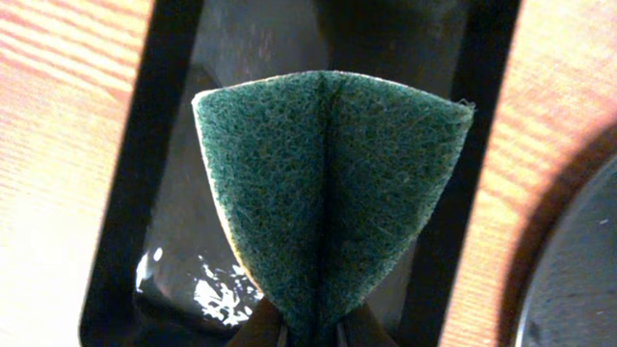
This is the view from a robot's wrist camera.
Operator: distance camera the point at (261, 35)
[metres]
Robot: approximately 0.198 metres
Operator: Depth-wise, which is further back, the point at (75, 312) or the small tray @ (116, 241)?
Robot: the point at (75, 312)
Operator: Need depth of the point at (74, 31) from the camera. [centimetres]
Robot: approximately 19.2 centimetres
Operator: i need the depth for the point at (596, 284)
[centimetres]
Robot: approximately 21.6 centimetres
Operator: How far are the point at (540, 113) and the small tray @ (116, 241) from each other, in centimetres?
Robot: approximately 28.0 centimetres
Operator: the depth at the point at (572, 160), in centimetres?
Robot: approximately 21.7 centimetres
